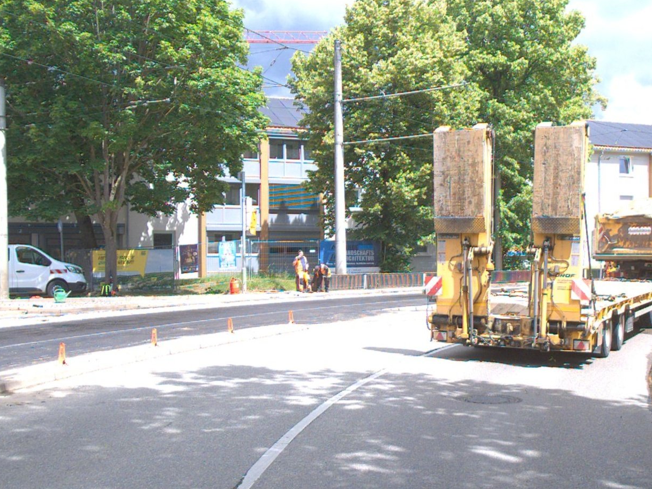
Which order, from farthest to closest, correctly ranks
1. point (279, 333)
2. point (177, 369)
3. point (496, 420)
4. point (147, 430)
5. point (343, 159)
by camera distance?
point (343, 159) → point (279, 333) → point (177, 369) → point (496, 420) → point (147, 430)

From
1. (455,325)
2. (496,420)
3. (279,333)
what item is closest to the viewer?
(496,420)

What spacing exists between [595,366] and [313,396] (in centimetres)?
515

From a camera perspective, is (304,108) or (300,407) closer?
(300,407)

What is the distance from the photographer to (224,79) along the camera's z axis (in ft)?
91.7

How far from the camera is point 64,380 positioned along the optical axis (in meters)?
10.7

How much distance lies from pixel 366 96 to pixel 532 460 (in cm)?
3299

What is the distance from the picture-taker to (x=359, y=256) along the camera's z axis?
1674 inches

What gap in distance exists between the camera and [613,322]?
49.1ft

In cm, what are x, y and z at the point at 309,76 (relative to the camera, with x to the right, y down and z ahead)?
(-81, -807, 4391)

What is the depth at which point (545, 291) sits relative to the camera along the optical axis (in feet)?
40.6

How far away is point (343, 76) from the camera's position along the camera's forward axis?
139 feet

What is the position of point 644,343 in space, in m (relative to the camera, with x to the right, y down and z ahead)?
(6.20, 1.83, 16.62)

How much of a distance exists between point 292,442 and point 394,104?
32652 mm

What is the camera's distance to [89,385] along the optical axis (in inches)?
408

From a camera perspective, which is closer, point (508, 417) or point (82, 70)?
point (508, 417)

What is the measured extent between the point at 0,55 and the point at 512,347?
22.0 meters

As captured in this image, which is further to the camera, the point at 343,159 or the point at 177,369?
the point at 343,159

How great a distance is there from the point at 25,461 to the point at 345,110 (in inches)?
1408

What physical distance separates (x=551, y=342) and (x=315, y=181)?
97.6 feet

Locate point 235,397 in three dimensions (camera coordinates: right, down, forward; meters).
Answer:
(-1.00, 1.61, 9.57)

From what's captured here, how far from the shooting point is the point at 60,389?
10.1 metres

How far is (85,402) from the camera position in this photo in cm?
914
